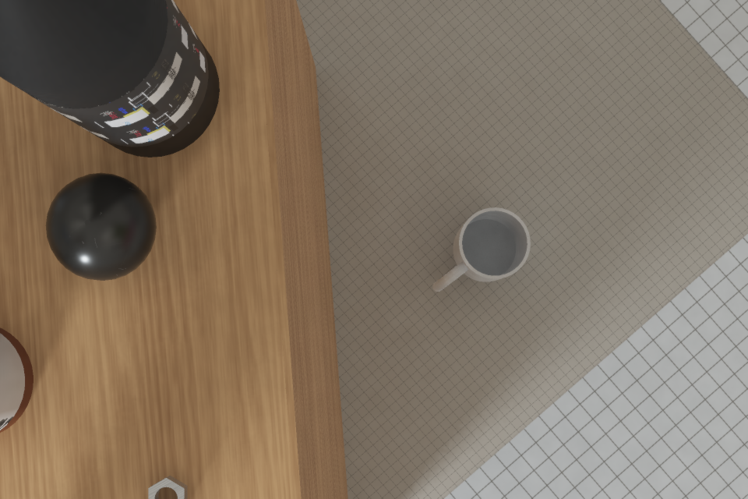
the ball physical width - 5.5 cm.
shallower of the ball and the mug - The ball.
